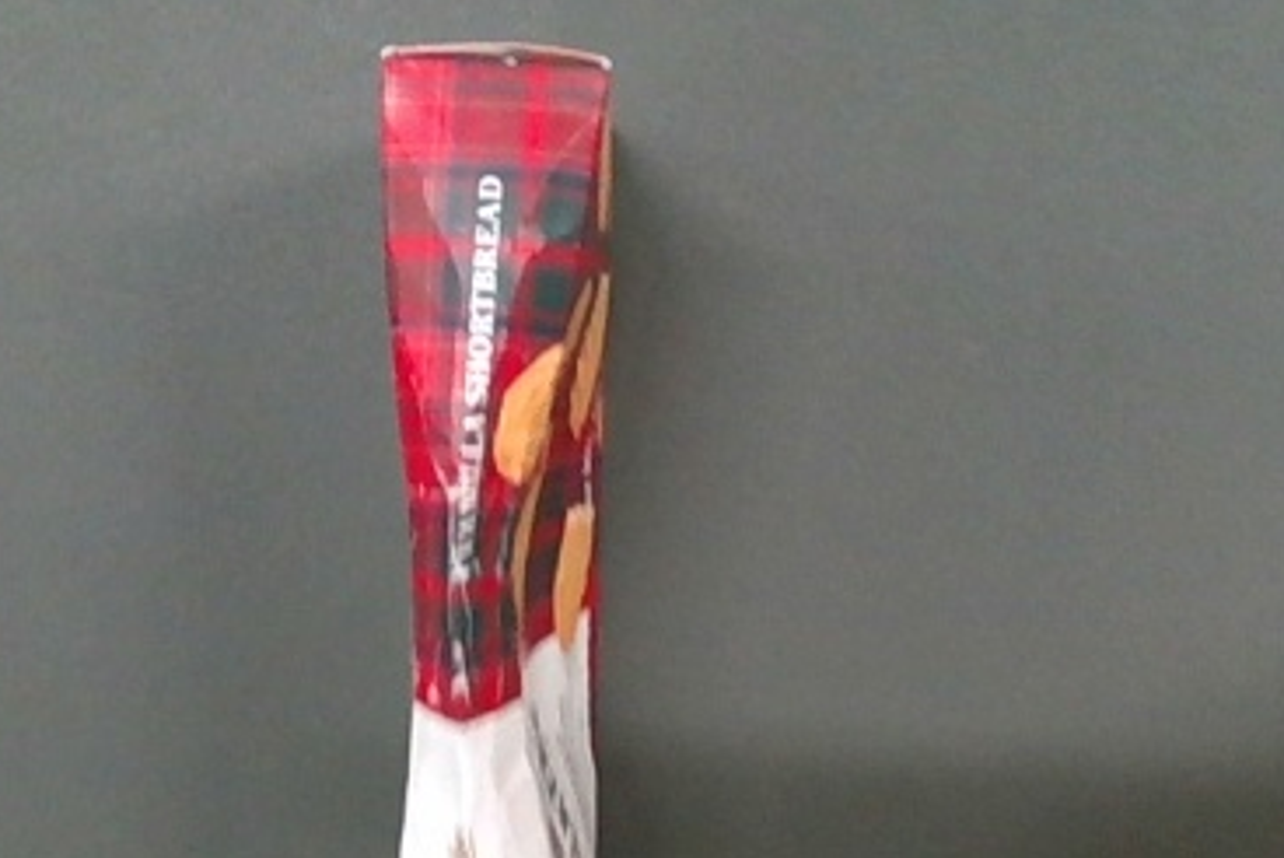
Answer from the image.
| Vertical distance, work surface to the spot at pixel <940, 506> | 0.0 centimetres. |
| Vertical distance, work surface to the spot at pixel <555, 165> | 10.5 centimetres. |
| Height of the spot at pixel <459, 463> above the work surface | 11.3 centimetres. |
